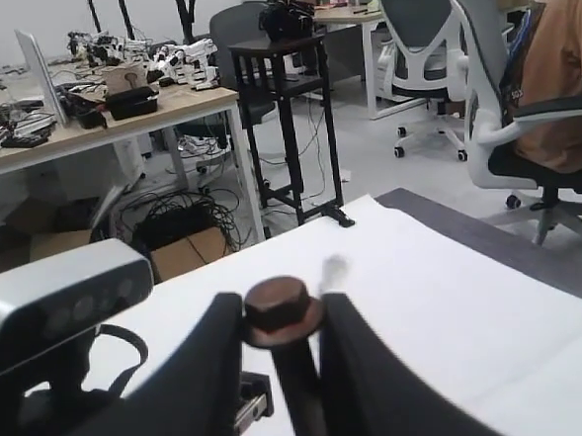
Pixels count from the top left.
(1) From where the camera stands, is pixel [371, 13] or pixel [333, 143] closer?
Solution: Pixel [333, 143], by the look of it.
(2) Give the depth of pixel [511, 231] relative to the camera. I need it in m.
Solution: It's 2.06 m away.
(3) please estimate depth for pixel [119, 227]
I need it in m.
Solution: Estimated at 2.10 m.
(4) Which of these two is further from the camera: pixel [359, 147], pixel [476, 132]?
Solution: Farther: pixel [359, 147]
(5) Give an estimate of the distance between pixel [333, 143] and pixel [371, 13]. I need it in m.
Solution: I get 1.68 m.
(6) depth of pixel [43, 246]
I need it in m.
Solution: The depth is 1.87 m.
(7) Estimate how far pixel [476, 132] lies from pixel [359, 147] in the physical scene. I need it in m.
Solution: About 1.53 m, straight-line.
